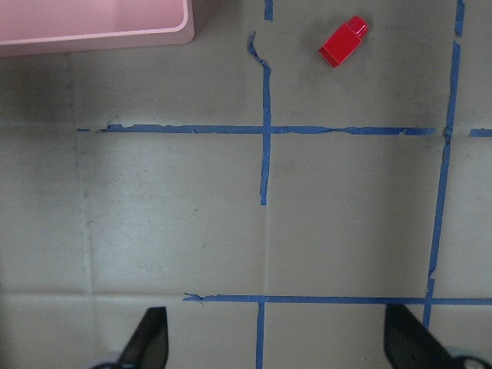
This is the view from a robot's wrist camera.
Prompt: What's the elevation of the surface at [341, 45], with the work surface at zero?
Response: Its height is 3.0 cm.

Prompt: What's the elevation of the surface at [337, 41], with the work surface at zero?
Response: Its height is 3.0 cm.

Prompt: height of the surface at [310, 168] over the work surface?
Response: It's 0.0 cm up.

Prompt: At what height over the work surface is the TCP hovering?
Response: I'd estimate 32.8 cm.

